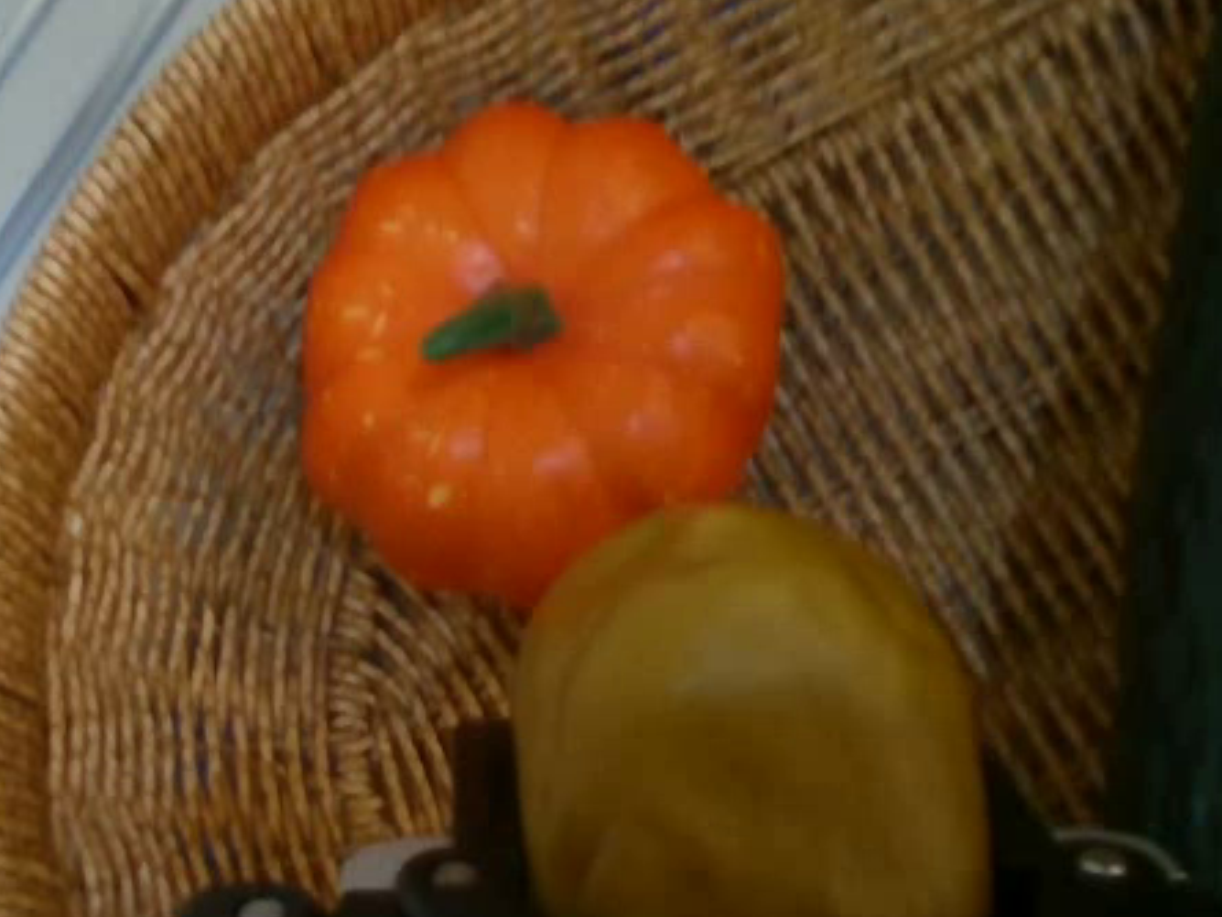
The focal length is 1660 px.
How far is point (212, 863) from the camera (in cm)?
27.9
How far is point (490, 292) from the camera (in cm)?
26.1
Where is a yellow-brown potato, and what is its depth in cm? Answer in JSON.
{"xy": [742, 781], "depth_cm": 13.4}
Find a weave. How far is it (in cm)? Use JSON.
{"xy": [157, 657], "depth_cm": 28.6}
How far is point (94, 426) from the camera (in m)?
0.287
